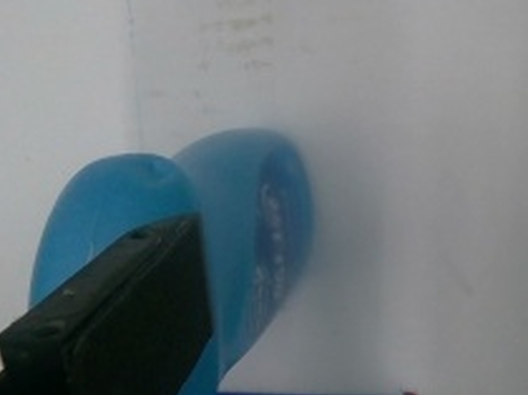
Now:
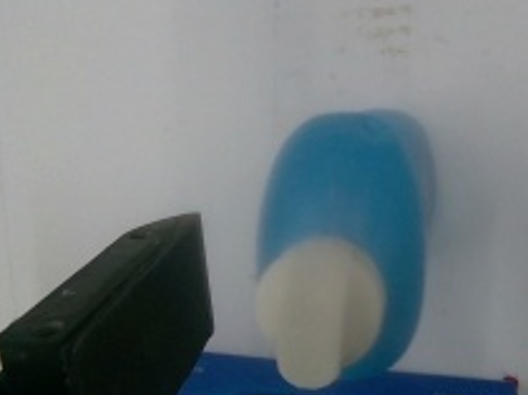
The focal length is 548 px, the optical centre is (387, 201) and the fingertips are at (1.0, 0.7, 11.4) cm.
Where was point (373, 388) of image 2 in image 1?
out of view
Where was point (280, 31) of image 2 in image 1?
[137, 48]
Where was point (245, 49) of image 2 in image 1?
[102, 69]
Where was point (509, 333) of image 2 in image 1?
[404, 348]
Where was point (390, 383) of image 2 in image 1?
out of view
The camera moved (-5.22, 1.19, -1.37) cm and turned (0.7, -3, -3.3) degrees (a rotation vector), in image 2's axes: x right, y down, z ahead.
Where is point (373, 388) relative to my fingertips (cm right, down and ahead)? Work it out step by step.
Same point in image 1: out of view, so can't triangulate
Depth ≈ 30.7 cm
Right of the camera = (x − centre x) × depth / focal length = (373 − 387) × 30.7 / 548 = -0.8 cm
Down from the camera = (y − centre y) × depth / focal length = (388 − 201) × 30.7 / 548 = 10.5 cm
From the fingertips = (right, down, depth) − fingertips = (-0.8, 10.5, 30.7) − (1.0, 0.7, 11.4) = (-1.8, 9.8, 19.3) cm
Between the fingers? no
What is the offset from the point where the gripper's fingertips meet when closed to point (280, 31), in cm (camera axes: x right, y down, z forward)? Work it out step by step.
Same point in image 1: (137, 48)
Lens distortion: small
With the camera's turn undone = (137, 48) rotated by (-0.7, 3, 3.3) degrees = (180, 45)
Disparity in x = 180 − 280 = -100 px
Pixels from centre = 180 − 387 = -207 px
Depth = (focal length × move right − pixels from centre × move ahead) / disparity = (548 × (-5.22) − (-207) × (-1.37)) / (-100) = (-2860.56 − 283.59) / (-100) = -3144.15 / (-100) = 31.4 cm
Right of the camera = (x − centre x) × depth / focal length = (280 − 387) × 31.4 / 548 = -6.1 cm
Down from the camera = (y − centre y) × depth / focal length = (31 − 201) × 31.4 / 548 = -9.7 cm
From the fingertips = (right, down, depth) − fingertips = (-6.1, -9.7, 31.4) − (1.0, 0.7, 11.4) = (-7.1, -10.4, 20.0) cm
Between the fingers? no
